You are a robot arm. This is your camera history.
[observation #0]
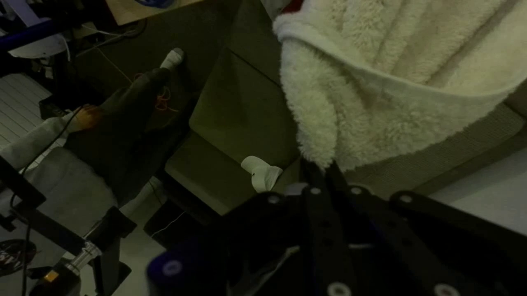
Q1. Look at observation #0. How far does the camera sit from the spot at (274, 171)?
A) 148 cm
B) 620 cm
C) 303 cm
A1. A

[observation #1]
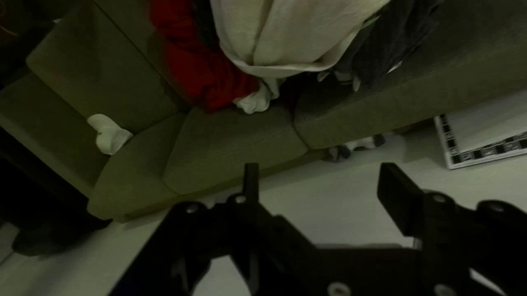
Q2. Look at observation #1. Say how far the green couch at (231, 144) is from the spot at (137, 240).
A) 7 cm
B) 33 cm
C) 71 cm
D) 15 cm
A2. C

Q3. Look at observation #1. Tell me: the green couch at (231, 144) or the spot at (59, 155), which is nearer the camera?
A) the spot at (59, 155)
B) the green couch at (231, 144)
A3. B

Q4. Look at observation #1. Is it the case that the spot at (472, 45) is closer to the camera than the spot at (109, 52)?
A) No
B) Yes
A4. B

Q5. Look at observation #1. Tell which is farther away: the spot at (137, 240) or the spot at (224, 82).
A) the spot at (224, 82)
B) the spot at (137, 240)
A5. B

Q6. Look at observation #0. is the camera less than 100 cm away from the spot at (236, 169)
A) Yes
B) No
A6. B

